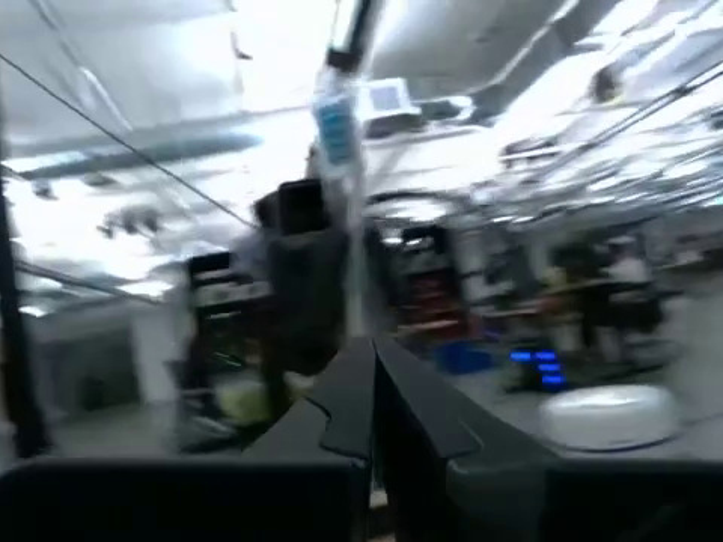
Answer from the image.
Need to know if pixel (89, 65) is further from the camera than pixel (693, 322). True or false? False
does the camera sit more than 30 feet from pixel (65, 229)
True or false? False
Can you tell how far pixel (487, 136) is from the camera? Reply in plain English. Pixel (487, 136) has a depth from the camera of 16.9 feet.
I want to know how far pixel (146, 252) is from the camera. Reply in plain English. In this image, the depth of pixel (146, 252) is roughly 15.7 feet.
How far does pixel (487, 136) sit from pixel (146, 252)? Reply in plain English. From pixel (146, 252) to pixel (487, 136) it is 12.0 feet.
